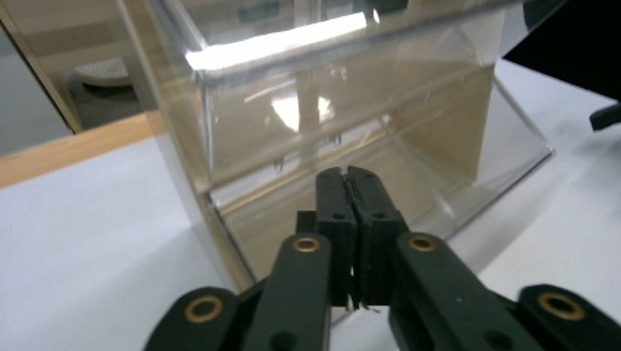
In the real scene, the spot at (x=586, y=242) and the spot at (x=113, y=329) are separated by 40.5cm, point to point.
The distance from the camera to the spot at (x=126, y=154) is 37.0cm.
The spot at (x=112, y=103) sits 152.5cm from the camera.
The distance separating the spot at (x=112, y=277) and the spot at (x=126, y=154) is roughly 16.2cm.
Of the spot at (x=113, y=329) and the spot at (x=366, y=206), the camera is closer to the spot at (x=366, y=206).
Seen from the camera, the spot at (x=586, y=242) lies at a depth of 28.9cm.
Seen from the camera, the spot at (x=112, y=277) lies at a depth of 26.2cm.
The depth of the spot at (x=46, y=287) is 25.4cm.
